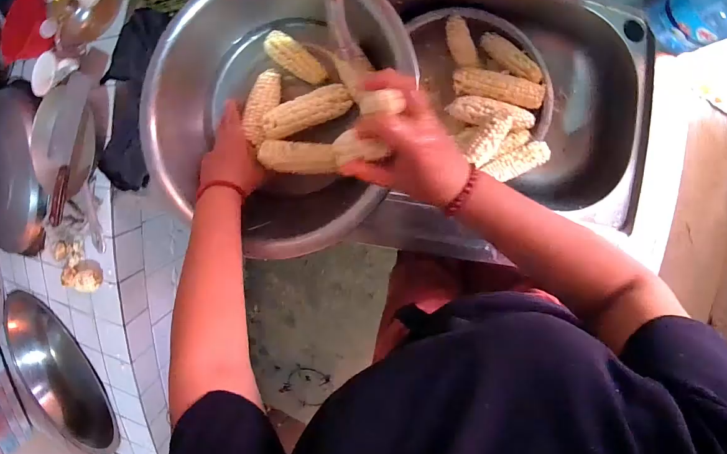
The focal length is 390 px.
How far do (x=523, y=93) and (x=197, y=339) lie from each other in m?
0.56

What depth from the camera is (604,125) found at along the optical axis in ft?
1.87

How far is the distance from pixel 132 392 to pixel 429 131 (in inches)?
34.43

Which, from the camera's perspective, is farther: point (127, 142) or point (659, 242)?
point (127, 142)

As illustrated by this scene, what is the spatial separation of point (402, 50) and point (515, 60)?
0.27 meters

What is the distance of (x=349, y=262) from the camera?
143.3 centimetres

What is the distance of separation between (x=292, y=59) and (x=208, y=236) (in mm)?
264

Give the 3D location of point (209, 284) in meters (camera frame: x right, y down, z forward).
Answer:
(-0.160, 0.058, 0.373)

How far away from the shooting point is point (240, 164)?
478 mm

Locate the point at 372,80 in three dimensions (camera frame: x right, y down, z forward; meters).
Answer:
(0.007, -0.134, 0.335)

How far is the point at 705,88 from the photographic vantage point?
95.6 cm

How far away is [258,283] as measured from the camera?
1.43 m

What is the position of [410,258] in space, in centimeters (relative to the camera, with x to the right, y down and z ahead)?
(12.0, 8.2, 98.6)

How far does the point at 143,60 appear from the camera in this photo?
0.53 metres

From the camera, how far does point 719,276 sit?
1162 millimetres

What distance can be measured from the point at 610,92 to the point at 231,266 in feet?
2.17

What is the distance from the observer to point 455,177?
1.172ft

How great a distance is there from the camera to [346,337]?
4.731 feet

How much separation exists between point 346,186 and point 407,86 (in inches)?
13.09
